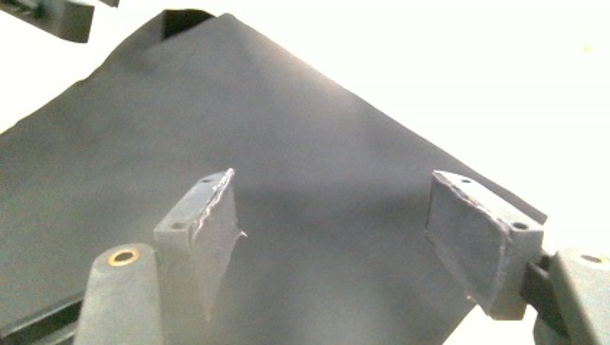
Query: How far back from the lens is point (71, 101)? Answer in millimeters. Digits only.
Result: 244
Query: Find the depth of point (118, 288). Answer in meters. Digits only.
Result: 0.055
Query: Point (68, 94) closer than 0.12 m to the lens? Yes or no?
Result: no
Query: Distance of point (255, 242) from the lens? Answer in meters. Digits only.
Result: 0.182
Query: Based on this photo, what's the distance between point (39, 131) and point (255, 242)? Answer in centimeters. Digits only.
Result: 18.6
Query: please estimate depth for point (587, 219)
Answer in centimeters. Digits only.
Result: 16.6
